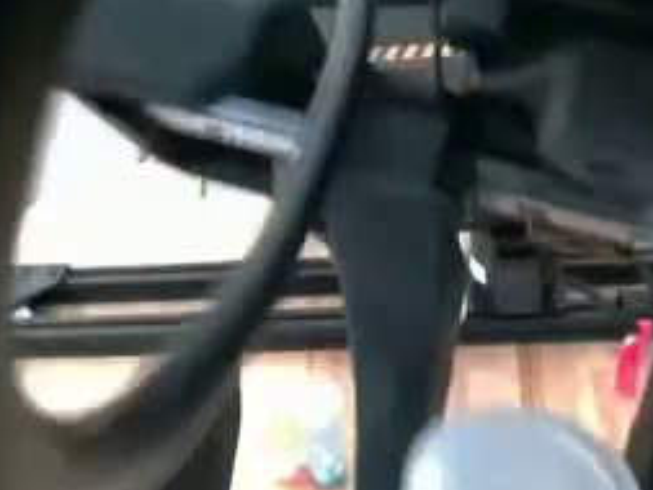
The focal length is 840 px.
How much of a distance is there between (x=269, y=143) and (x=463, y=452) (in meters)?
0.06

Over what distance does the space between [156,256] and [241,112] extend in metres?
0.53

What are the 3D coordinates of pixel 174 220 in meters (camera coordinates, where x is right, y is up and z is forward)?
(-0.121, 0.020, 0.687)

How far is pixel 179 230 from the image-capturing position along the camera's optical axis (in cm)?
67.6

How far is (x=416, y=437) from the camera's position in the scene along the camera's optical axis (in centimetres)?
13.2

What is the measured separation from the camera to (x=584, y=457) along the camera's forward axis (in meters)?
0.12

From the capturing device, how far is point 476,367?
520 mm

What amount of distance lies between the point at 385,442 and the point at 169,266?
50.5 centimetres

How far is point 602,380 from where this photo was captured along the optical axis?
0.50 meters

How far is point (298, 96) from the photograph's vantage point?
0.14 meters

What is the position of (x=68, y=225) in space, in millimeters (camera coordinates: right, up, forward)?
(-208, 16, 698)

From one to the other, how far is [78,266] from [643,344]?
0.40 metres

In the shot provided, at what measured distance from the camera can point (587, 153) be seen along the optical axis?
123mm

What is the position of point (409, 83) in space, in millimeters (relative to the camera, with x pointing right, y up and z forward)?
(13, 26, 132)

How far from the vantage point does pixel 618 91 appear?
119 millimetres

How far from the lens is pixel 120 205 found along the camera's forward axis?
2.343 ft
